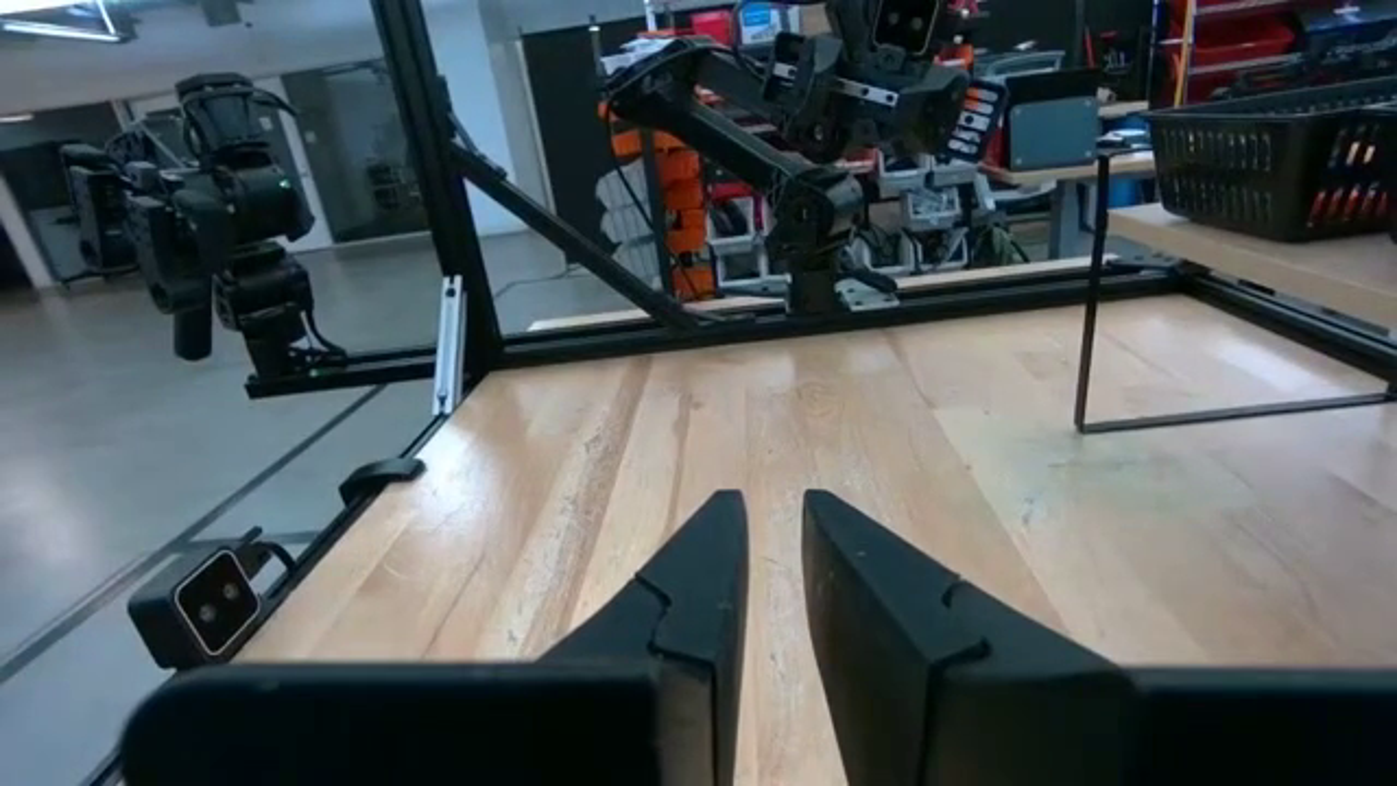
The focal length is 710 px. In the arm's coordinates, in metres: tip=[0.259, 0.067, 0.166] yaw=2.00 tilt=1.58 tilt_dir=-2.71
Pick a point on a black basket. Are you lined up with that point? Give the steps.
Black basket: pixel (1269, 160)
Where the gripper would land, going straight down: below the image
Error right in the image ~ 0.231 m
Error up in the image ~ 0.216 m
Image right, in the arm's axes = (cos(yaw), sin(yaw)) = (cos(2.00), sin(2.00)) = (-0.416, 0.909)
Image up, in the arm's axes = (-sin(yaw), cos(yaw)) = (-0.909, -0.416)
Move = error right * image right + error up * image up = 0.231 * (-0.416, 0.909) + 0.216 * (-0.909, -0.416) = (-0.292, 0.120) m
Goal = tip + move = (0.259, 0.067) + (-0.292, 0.120) = (-0.033, 0.187) m
Distance to move = sqrt((-0.292)**2 + 0.120**2) = 0.316 m
Lined up (within 0.02 m)? 0.316 >= 0.02, so no
